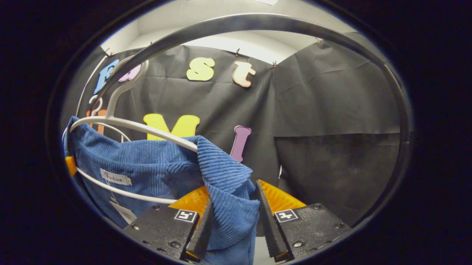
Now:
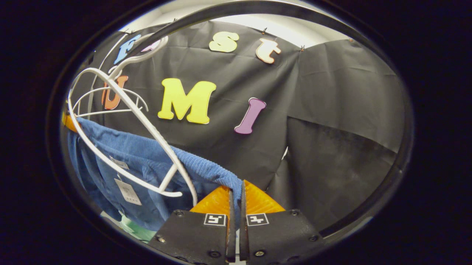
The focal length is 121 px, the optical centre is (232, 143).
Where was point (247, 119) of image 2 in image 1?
[236, 148]
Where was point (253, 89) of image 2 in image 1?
[237, 117]
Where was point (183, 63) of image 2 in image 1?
[162, 95]
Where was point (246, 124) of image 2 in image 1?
[236, 153]
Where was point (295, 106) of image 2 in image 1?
[279, 126]
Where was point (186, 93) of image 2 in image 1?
[170, 130]
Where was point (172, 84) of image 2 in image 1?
[154, 121]
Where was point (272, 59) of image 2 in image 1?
[249, 82]
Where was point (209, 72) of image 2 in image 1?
[190, 104]
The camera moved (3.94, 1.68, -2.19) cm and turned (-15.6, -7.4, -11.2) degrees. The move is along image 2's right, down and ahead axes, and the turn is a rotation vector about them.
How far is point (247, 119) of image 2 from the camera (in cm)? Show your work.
In image 1: (236, 148)
Lens distortion: small
Without the rotation = (236, 148) rotated by (15.6, 7.4, 11.2) degrees = (254, 117)
Disparity in x = 254 - 247 = 7 px, too small to triangulate
Estimated depth ≈ 73.4 cm
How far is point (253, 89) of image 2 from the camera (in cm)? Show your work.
In image 1: (237, 117)
Lens distortion: too large to triangulate
Estimated depth ≈ 66.8 cm
